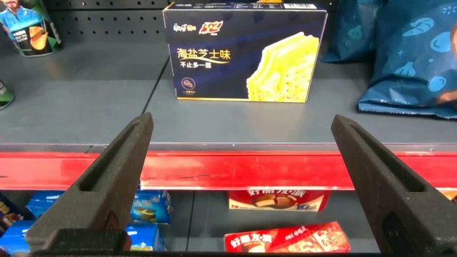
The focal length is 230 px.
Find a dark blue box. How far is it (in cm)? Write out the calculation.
Position in the image: (245, 49)
Edge pixels: (169, 49), (318, 53)
Apparent size = sqrt((318 - 169)**2 + (53 - 49)**2) = 149 px
True size ~ 18.2 cm
Depth = focal length * true size / apparent size = 230 * 18.2 / 149 = 28.1 cm
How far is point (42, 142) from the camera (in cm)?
24.2
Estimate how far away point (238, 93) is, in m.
0.319
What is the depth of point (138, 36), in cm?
46.9
